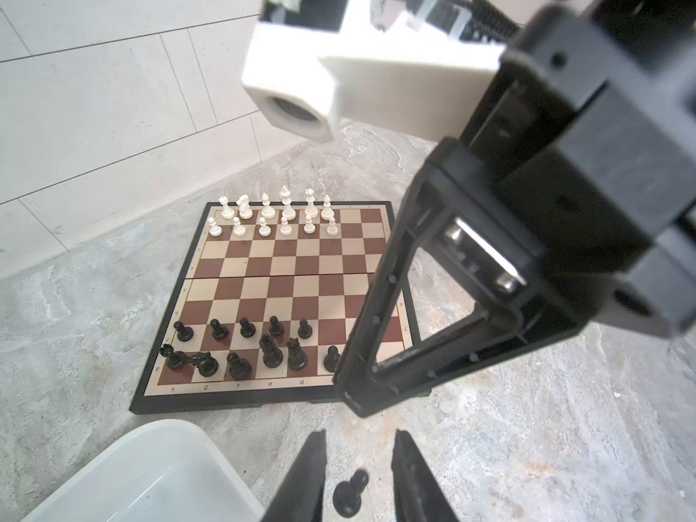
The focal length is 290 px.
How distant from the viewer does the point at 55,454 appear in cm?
26.5

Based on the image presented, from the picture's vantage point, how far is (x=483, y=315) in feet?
0.341

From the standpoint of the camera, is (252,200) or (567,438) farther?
(252,200)

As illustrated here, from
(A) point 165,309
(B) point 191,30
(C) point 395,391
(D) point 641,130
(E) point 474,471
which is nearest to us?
(D) point 641,130

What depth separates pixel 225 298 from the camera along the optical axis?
35.4 centimetres

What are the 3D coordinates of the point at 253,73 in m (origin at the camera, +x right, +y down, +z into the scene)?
(-0.031, -0.058, 0.101)

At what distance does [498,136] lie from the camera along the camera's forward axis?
0.254 ft

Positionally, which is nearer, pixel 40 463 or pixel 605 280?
pixel 605 280

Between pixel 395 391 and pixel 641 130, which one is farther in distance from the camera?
pixel 395 391

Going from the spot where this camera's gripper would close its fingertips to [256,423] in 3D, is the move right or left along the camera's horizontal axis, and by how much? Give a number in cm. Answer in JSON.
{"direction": "left", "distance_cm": 9.1}

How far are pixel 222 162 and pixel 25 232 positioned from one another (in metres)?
0.281

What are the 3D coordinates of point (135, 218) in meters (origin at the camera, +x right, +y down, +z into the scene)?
(-0.340, -0.063, 0.485)

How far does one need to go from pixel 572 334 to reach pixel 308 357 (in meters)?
0.261

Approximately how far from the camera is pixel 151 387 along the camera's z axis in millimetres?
288

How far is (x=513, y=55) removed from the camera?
0.063 metres

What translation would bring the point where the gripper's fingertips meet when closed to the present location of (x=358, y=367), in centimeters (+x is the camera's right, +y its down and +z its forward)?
(0.2, -1.9, 1.5)

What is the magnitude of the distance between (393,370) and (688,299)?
78 mm

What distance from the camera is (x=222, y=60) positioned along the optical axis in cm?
47.4

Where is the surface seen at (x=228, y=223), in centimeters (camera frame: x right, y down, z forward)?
(-17.6, -4.9, 43.8)

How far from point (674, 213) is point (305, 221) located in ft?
1.355

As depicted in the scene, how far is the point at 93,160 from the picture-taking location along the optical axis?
42.1 cm

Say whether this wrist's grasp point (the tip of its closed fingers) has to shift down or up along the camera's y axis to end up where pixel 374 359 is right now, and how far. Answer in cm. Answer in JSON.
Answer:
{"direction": "up", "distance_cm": 2.2}

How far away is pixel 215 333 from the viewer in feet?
1.041

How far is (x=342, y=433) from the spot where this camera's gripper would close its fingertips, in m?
0.210

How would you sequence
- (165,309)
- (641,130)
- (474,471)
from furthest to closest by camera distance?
(165,309) > (474,471) > (641,130)

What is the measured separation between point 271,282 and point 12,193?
335 mm

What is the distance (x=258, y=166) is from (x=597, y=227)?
1.886 feet
